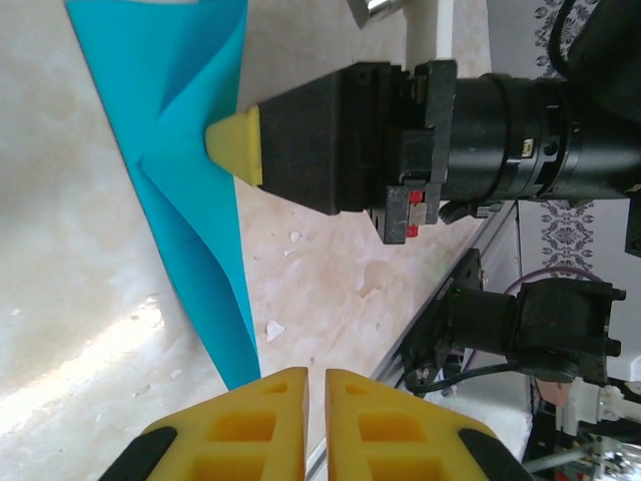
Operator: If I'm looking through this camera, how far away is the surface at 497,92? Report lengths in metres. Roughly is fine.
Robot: Approximately 0.17 m
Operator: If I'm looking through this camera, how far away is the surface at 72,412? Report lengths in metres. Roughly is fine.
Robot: Approximately 0.15 m
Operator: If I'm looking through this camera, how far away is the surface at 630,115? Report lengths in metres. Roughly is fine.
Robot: Approximately 0.14 m
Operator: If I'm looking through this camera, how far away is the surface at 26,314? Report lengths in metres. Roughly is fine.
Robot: Approximately 0.14 m
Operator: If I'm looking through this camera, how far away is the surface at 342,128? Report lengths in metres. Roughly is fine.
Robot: Approximately 0.16 m
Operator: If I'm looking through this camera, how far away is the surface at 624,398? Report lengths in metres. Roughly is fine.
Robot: Approximately 1.13 m
